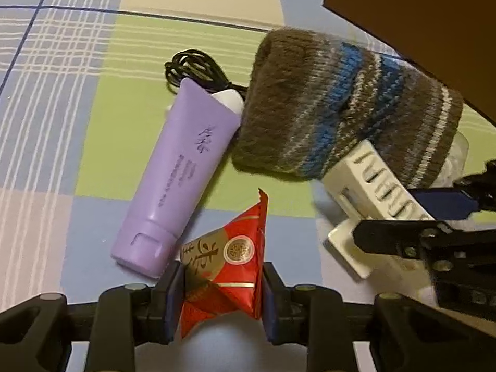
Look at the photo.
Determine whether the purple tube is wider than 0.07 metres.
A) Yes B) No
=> B) No
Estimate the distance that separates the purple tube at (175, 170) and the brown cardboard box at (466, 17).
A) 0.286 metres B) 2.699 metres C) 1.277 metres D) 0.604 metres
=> A) 0.286 metres
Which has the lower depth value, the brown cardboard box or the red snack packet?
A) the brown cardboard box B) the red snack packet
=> B) the red snack packet
